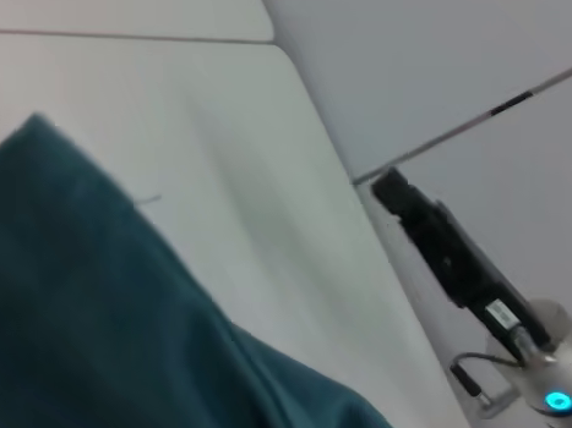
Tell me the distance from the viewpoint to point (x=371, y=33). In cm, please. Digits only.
78.1
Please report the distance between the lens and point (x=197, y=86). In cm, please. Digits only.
65.6
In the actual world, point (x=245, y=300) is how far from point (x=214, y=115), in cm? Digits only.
17.6
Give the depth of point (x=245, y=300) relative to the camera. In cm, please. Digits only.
58.2
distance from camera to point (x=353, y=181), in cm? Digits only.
82.0
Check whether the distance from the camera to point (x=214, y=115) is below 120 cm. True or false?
True
